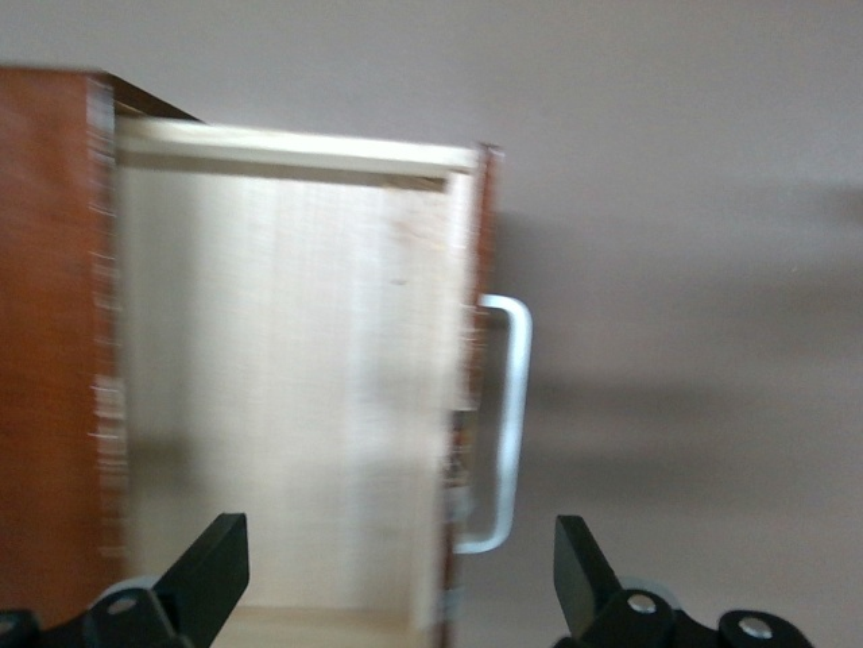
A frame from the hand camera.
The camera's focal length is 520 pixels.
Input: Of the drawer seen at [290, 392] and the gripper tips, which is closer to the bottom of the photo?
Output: The gripper tips are nearer the bottom of the photo than the drawer seen at [290, 392].
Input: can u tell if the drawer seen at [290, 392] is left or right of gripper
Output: I'm going with left.
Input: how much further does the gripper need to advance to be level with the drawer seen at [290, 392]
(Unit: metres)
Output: Close to 0.186 metres.
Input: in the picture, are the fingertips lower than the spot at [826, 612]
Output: No.
